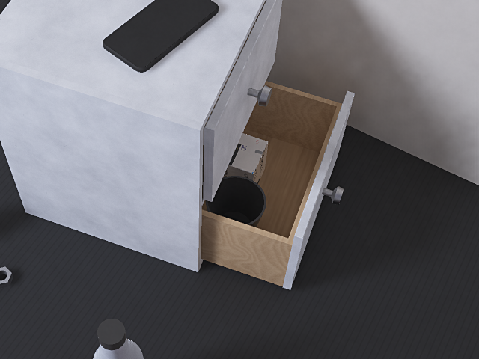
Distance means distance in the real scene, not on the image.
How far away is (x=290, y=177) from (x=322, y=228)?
98 millimetres

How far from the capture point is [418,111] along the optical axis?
1188 millimetres

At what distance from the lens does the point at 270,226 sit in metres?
1.167

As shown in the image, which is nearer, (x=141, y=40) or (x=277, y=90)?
(x=141, y=40)

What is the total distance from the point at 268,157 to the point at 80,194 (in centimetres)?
32.4

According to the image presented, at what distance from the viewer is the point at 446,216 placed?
1209 mm

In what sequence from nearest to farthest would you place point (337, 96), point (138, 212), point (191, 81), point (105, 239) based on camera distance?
point (191, 81) < point (138, 212) < point (105, 239) < point (337, 96)

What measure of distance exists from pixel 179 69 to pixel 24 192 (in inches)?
14.43

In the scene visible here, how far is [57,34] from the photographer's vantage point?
2.988ft

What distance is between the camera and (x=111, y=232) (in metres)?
1.128

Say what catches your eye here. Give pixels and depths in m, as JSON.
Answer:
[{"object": "cup", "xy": [239, 200], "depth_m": 1.154}]

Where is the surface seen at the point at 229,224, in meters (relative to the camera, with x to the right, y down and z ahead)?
(-0.013, 0.059, 1.023)

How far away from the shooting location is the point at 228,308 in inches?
43.47

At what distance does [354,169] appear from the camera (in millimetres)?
1250

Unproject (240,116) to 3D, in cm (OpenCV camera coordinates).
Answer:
(0.1, -8.2, 99.6)

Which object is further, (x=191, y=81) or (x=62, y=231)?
(x=62, y=231)

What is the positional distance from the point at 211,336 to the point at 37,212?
12.88 inches

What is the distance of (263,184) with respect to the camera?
1.209 meters
